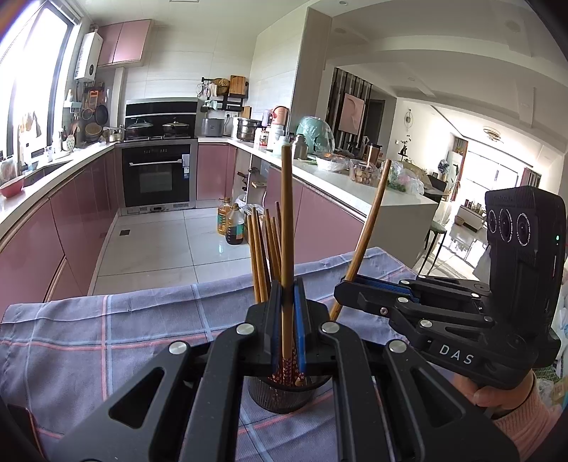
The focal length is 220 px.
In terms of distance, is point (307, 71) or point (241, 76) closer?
point (307, 71)

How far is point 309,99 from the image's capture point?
64.55 inches

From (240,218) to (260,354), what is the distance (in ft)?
5.860

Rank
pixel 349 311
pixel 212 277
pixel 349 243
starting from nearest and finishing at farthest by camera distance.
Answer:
pixel 349 311
pixel 349 243
pixel 212 277

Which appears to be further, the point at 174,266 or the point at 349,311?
the point at 174,266

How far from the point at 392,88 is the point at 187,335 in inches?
194.79

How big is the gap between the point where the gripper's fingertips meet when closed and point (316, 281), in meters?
0.303

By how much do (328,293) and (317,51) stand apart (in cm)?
197.5

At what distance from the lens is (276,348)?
7.5 centimetres

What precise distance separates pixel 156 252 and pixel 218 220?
640mm

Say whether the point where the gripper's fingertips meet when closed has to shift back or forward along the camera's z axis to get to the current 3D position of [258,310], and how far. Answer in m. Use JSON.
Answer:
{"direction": "back", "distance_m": 0.034}

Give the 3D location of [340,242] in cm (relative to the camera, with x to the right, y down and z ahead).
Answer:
(21.7, 4.8, 84.2)

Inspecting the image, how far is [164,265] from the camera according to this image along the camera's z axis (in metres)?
1.435

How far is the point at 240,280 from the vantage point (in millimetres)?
380

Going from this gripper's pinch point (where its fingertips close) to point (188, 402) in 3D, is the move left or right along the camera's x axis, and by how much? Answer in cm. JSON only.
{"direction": "left", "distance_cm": 3.3}

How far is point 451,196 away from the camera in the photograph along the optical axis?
5.128 meters

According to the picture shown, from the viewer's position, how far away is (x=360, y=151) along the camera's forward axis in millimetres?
3257

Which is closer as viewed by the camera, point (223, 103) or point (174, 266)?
point (174, 266)

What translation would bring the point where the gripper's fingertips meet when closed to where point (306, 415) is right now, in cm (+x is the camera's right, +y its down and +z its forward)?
(2.6, 18.7, 6.0)

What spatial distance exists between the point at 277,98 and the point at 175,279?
1762mm

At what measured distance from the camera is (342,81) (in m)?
2.974

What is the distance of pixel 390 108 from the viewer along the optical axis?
3702 millimetres

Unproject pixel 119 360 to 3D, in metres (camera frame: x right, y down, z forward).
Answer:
(-0.225, 0.177, 0.190)

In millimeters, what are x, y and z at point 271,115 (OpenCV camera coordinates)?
(-125, -1001, 1732)

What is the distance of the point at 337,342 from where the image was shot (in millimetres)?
71

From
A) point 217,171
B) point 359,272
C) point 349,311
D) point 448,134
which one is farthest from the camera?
point 448,134

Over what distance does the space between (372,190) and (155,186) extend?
208.2 centimetres
